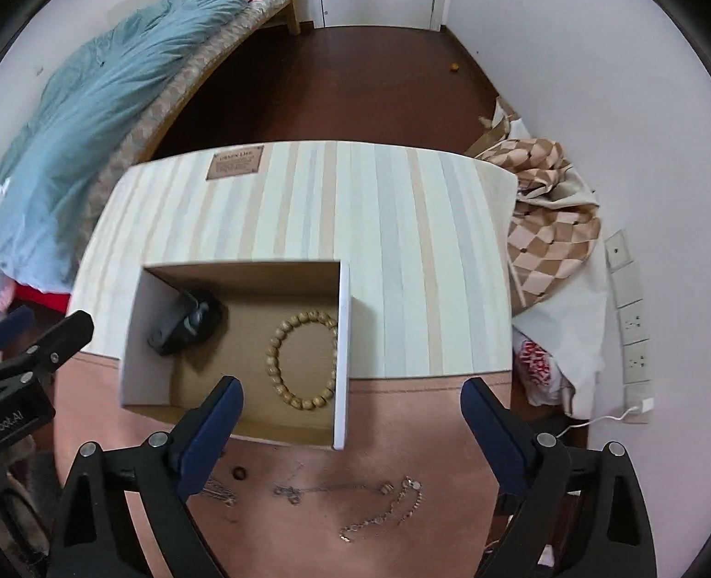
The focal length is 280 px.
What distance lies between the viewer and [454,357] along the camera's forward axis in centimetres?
23.0

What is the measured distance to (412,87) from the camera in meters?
1.067

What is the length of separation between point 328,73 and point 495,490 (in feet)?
5.253

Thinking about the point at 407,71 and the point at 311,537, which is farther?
the point at 407,71

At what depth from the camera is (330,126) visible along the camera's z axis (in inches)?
37.92

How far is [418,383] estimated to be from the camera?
22.4cm

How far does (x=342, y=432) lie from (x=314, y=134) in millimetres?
1053

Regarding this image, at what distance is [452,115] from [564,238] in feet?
2.583

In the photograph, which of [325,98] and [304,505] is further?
[325,98]

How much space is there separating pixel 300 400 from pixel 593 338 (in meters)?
0.624

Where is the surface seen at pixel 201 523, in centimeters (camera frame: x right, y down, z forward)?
(-15.2, 22.9, 17.4)

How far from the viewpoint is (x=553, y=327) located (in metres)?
0.498

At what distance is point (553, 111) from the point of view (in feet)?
2.019

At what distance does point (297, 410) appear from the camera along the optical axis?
0.217 metres

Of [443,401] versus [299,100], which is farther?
[299,100]

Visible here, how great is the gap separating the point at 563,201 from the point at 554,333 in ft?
0.978

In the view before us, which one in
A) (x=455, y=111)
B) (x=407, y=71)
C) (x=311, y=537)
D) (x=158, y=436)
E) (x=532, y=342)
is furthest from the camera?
(x=407, y=71)

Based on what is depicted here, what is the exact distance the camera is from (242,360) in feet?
0.760

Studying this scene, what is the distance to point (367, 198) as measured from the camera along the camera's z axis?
287 millimetres

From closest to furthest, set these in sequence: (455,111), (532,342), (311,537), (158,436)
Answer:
1. (158,436)
2. (311,537)
3. (532,342)
4. (455,111)

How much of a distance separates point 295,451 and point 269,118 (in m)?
1.203

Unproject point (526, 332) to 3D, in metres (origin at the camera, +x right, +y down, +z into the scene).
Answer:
(0.379, 0.091, 0.542)

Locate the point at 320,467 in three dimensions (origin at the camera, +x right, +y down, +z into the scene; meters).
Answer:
(-0.029, 0.147, 0.201)
